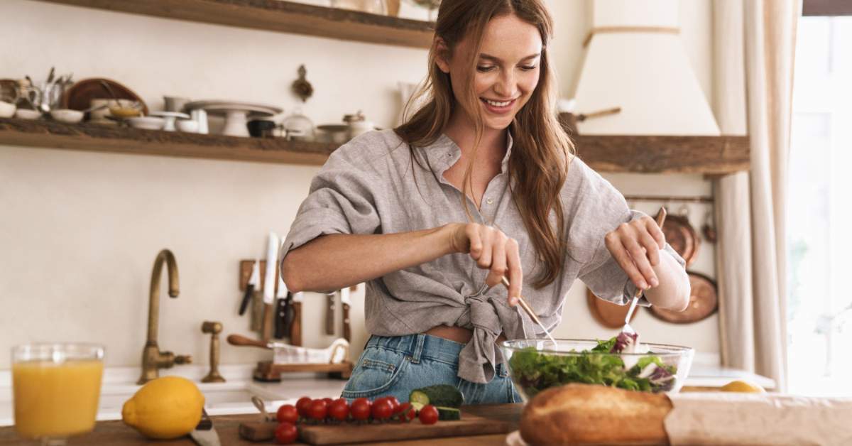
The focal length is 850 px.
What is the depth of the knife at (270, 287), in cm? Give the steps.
Edges: (274, 232), (265, 341)
Real size across the view ~ 37.7 cm
Size in the image = sqrt((274 - 265)**2 + (341 - 232)**2) = 109 px
Depth = focal length * real size / size in the image = 850 * 37.7 / 109 = 294.0 cm
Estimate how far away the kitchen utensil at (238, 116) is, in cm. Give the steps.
Edges: (184, 106), (280, 114)
Real size across the view ~ 31.4 cm
Size in the image = sqrt((280 - 184)**2 + (114 - 106)**2) = 96 px
Depth = focal length * real size / size in the image = 850 * 31.4 / 96 = 278.0 cm
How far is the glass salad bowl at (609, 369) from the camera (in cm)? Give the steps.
Edges: (508, 371), (692, 360)
Real size across the view ~ 24.7 cm
Size in the image = sqrt((692 - 508)**2 + (371 - 360)**2) = 184 px
Depth = focal length * real size / size in the image = 850 * 24.7 / 184 = 114.1 cm
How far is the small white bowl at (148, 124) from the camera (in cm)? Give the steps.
Edges: (127, 121), (164, 124)
Real size across the view ~ 11.3 cm
Size in the image = sqrt((164 - 127)**2 + (124 - 121)**2) = 37 px
Depth = focal length * real size / size in the image = 850 * 11.3 / 37 = 259.6 cm
